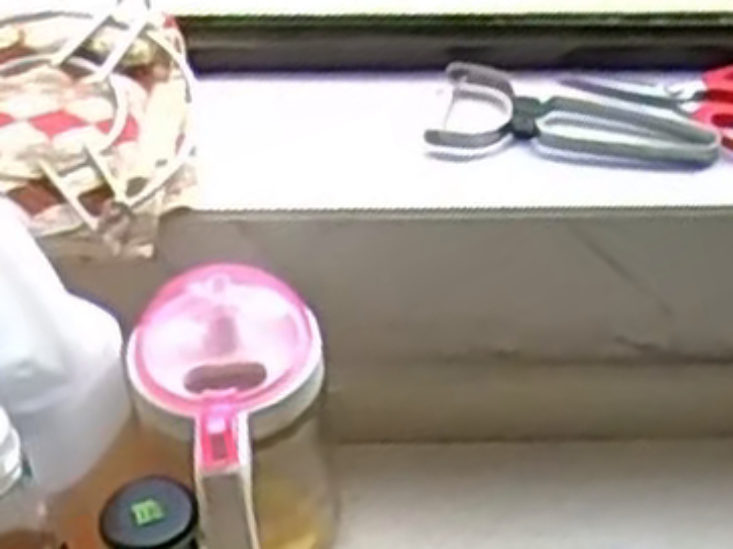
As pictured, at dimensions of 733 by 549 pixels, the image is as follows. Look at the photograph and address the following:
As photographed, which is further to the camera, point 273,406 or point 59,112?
point 59,112

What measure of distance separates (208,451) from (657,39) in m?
0.32

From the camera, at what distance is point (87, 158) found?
0.69m

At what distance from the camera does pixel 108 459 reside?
659 millimetres

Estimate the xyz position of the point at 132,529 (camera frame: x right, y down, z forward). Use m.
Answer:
(-0.096, 0.105, 0.609)

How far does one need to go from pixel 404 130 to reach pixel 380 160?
2.2cm

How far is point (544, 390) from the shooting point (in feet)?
2.47

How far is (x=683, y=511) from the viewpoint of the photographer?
2.391ft

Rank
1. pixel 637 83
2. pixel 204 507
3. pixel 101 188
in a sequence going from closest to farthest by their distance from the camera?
pixel 204 507
pixel 101 188
pixel 637 83

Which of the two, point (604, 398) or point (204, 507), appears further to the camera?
point (604, 398)

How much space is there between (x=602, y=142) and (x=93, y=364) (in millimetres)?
268

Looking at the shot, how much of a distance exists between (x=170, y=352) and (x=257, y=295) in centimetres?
4.6

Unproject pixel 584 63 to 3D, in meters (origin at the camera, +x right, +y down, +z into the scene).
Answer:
(0.112, -0.109, 0.751)

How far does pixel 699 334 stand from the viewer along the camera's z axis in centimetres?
73.4

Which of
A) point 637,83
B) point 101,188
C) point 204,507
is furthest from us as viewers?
point 637,83

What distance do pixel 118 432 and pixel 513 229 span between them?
0.689 ft

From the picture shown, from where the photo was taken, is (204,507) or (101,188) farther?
(101,188)

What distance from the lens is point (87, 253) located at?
687mm

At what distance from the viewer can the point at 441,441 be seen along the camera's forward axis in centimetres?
77.0

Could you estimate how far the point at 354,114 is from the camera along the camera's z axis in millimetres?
738

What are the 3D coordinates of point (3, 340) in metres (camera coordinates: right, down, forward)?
(-0.146, 0.027, 0.604)

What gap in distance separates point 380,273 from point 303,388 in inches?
3.90

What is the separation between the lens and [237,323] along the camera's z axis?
2.144 ft
